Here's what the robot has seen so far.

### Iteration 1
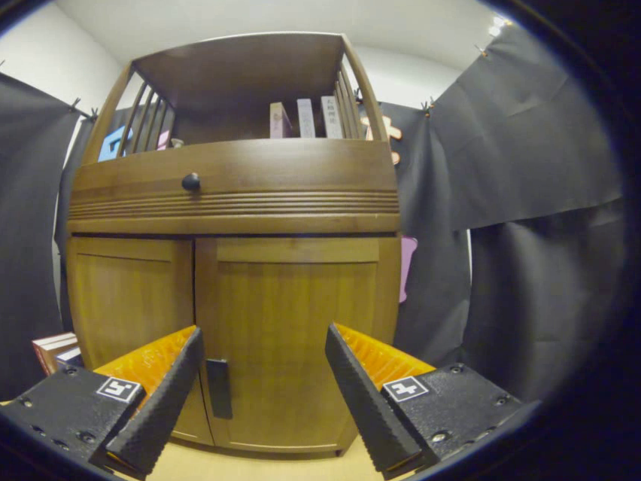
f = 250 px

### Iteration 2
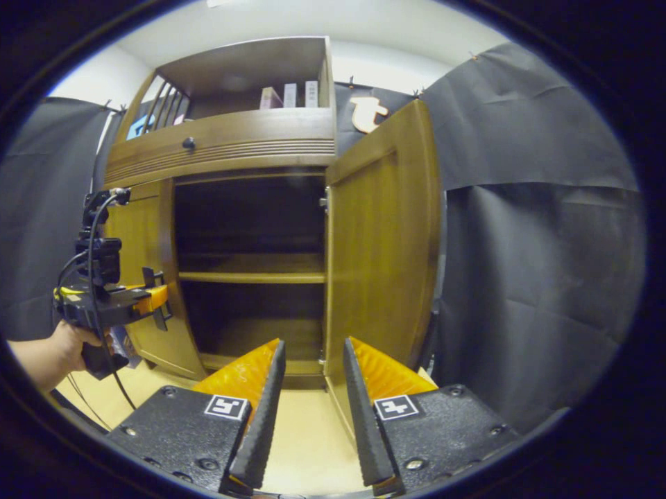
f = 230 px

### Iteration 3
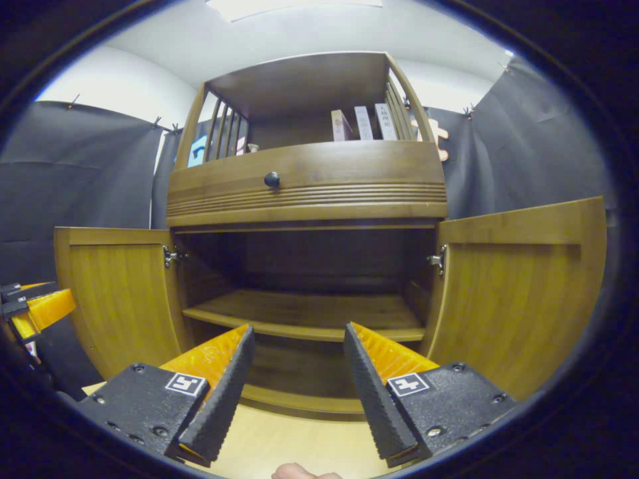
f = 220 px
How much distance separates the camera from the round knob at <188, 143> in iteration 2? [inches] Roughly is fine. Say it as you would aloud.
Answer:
thirteen inches
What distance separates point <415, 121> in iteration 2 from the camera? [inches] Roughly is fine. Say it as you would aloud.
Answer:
five inches
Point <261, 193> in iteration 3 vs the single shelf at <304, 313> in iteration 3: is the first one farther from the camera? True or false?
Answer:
false
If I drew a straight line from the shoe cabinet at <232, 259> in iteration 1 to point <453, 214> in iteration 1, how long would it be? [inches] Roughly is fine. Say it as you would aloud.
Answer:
forty-one inches
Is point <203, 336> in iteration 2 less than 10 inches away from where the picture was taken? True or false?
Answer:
false
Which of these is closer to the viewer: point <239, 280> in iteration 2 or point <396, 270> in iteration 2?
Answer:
point <396, 270> in iteration 2
